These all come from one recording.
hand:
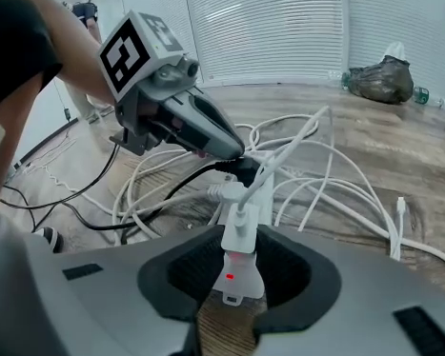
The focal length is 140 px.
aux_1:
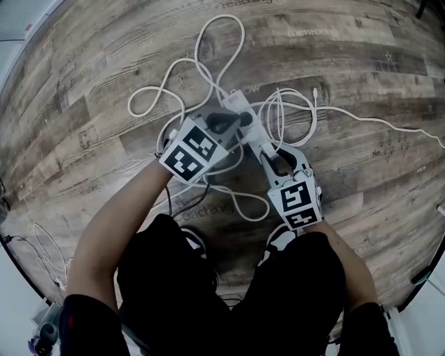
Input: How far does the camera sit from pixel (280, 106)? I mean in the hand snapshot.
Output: 442 millimetres.
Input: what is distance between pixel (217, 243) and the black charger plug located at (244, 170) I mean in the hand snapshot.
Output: 95 millimetres.
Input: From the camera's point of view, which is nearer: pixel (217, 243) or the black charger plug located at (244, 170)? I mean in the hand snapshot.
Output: Pixel (217, 243).
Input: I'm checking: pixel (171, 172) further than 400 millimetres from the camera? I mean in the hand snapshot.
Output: No.
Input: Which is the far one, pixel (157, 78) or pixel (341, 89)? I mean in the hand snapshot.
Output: Pixel (341, 89).
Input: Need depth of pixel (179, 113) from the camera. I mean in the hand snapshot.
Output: 137 millimetres.
